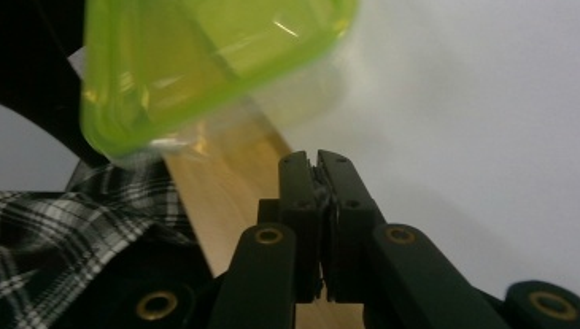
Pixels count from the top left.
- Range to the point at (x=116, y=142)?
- 7 inches
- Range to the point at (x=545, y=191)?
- 5 inches
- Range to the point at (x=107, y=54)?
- 8 inches
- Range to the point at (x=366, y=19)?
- 7 inches
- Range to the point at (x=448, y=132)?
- 5 inches
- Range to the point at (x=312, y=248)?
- 3 inches
